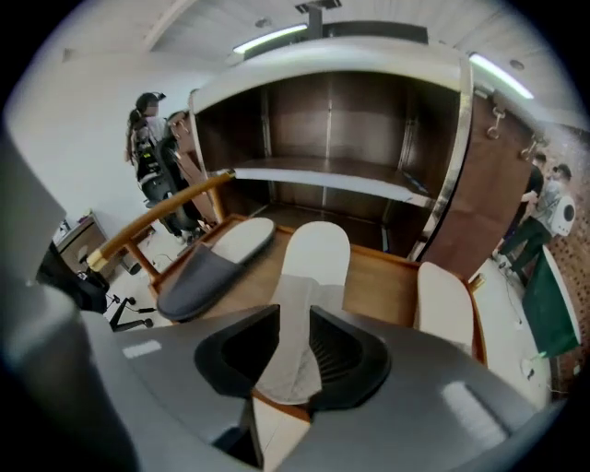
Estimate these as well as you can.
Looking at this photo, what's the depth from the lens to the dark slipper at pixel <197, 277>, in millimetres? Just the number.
205
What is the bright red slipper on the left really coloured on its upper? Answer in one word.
Grey
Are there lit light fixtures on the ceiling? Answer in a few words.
Yes, there are.
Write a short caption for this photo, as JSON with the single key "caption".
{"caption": "A gripper over a slipper in front of an empty brown cabinet, with more footwear on either side"}
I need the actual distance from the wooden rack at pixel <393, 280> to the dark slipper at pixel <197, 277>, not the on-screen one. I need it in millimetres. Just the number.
340
